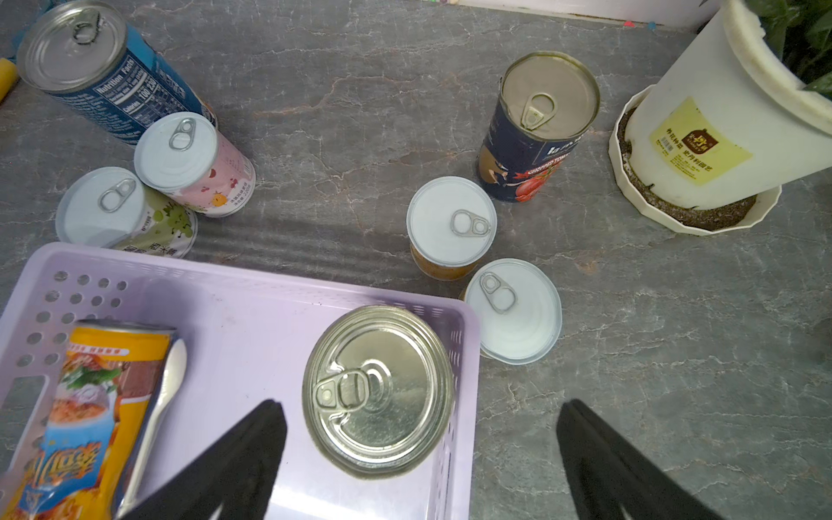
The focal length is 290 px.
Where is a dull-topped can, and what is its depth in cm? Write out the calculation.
Pixel: (189, 163)
Edge pixels: (176, 201), (217, 130)
Size in the image = √((217 - 176)² + (201 - 130)²) = 82 px
Real size ≈ 7.1 cm
Distance = focal length × real size / size in the image = 290 × 7.1 / 82 = 25.1 cm
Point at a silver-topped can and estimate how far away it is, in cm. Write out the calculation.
Pixel: (377, 376)
Edge pixels: (302, 392), (453, 392)
Size in the image = 453 - 302 = 151 px
Real size ≈ 8.5 cm
Distance = focal length × real size / size in the image = 290 × 8.5 / 151 = 16.3 cm
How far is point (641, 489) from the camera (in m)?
0.06
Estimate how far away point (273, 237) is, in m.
0.30
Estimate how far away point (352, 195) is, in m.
0.31
